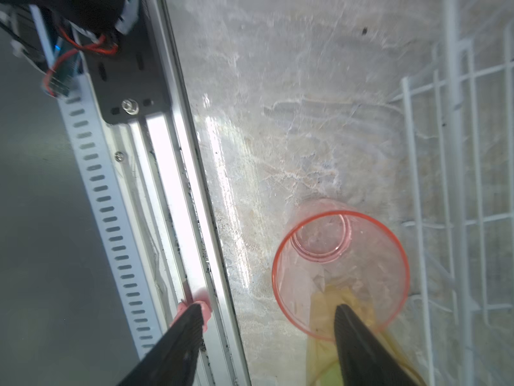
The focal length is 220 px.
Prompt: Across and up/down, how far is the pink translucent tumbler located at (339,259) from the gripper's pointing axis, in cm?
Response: 7.6 centimeters right and 7.2 centimeters down.

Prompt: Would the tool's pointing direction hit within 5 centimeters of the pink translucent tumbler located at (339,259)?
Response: No.

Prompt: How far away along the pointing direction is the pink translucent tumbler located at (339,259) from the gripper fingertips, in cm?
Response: 11.0 centimeters forward.

